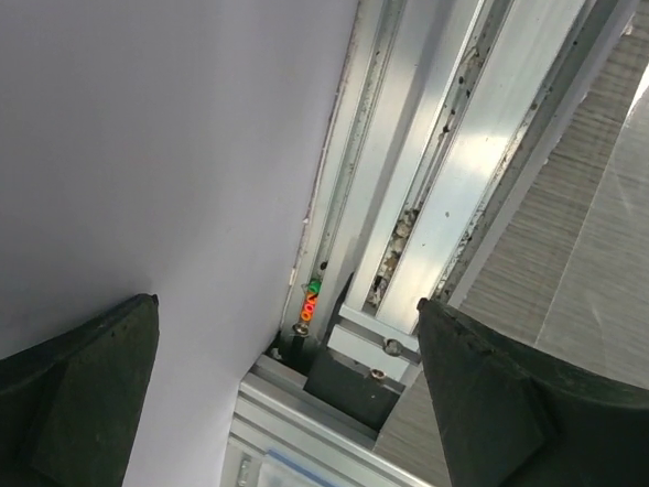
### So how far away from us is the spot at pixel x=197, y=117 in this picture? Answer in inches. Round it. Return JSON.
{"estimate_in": 5}

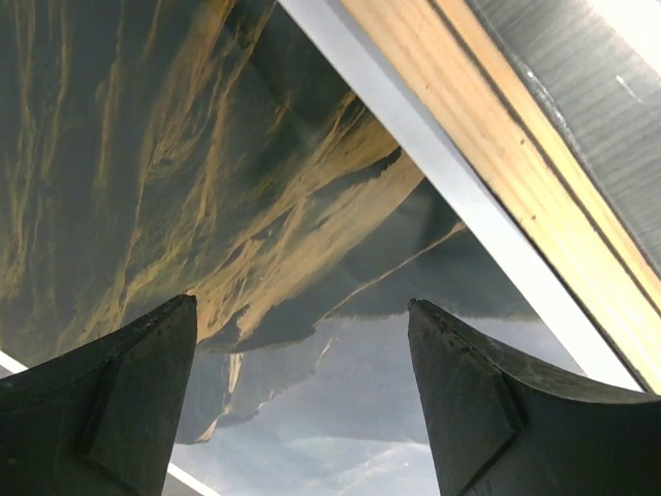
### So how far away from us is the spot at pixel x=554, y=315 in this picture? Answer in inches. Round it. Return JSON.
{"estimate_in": 6}

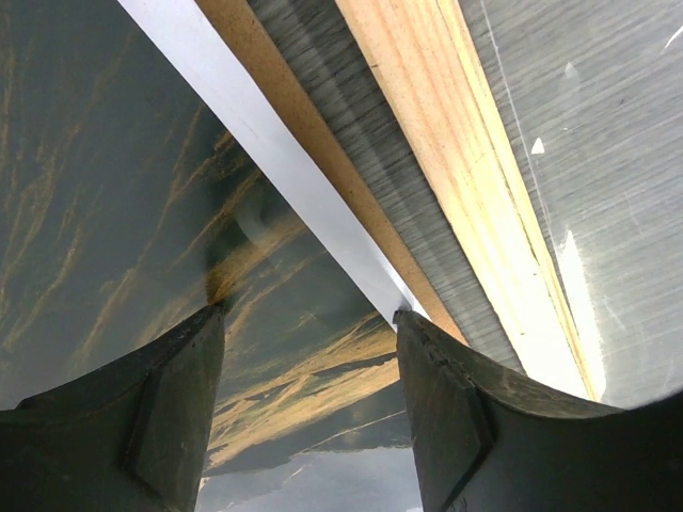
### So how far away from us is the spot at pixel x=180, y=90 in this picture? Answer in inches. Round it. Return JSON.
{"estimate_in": 4}

